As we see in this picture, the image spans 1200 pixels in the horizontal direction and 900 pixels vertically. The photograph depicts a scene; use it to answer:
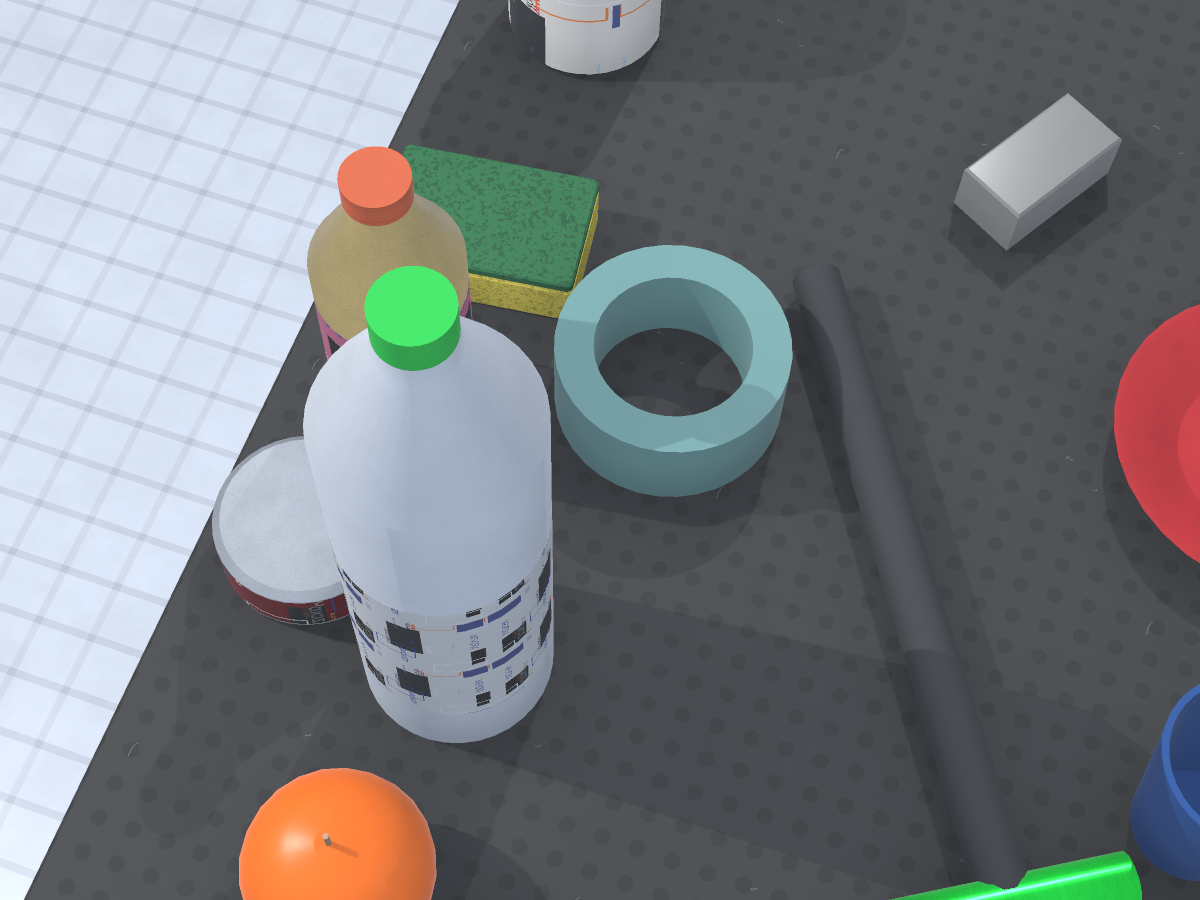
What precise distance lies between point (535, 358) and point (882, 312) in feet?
0.586

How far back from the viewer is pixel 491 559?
698 millimetres

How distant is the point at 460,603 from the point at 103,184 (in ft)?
4.167

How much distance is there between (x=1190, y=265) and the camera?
99.1 cm

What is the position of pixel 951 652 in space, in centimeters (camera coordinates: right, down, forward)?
(15.9, 9.2, 86.7)

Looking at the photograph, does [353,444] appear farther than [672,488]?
No

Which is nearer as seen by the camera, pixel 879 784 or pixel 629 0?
pixel 879 784

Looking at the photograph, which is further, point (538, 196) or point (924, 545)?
point (538, 196)

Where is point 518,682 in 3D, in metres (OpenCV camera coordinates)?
(-0.035, 0.101, 0.829)

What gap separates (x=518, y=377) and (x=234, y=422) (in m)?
1.133

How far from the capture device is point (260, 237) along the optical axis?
72.78 inches

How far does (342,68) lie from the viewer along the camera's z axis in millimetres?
1941

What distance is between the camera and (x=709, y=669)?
887mm

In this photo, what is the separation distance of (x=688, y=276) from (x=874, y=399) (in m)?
0.108

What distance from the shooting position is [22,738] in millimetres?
1619

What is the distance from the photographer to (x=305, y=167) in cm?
188.6

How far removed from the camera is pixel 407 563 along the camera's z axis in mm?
687
